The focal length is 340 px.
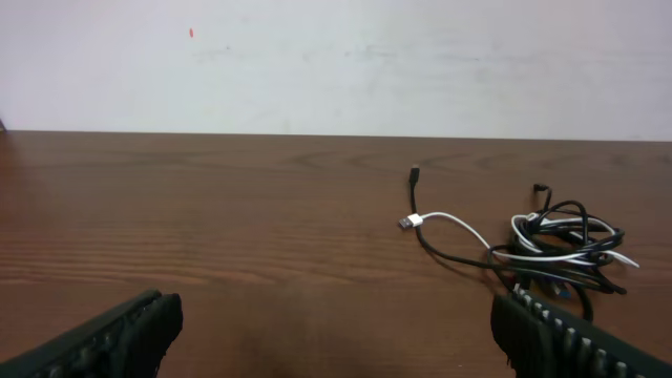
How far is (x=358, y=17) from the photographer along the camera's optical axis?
51.7cm

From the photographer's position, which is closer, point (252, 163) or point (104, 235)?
point (104, 235)

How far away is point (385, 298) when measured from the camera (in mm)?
306

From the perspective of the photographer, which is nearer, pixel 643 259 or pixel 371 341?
pixel 371 341

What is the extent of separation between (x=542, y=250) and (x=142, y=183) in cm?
48.3

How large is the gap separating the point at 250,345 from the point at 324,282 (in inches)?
3.41

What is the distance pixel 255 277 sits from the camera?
32.2 centimetres

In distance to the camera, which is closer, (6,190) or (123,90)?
(6,190)

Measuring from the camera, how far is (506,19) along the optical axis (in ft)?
1.73

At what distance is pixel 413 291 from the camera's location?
0.32 m

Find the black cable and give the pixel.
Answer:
[415,175]

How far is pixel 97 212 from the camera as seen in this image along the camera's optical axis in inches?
15.66

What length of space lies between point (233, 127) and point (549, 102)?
56.3cm

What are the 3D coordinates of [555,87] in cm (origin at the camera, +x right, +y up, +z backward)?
(37.8, 17.7, -58.9)

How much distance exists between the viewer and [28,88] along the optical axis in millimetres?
555

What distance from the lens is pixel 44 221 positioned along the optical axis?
1.251 feet

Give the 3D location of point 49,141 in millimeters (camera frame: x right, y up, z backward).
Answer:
(-480, 80, -560)

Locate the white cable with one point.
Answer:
(416,221)

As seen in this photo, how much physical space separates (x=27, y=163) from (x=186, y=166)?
22.9 cm
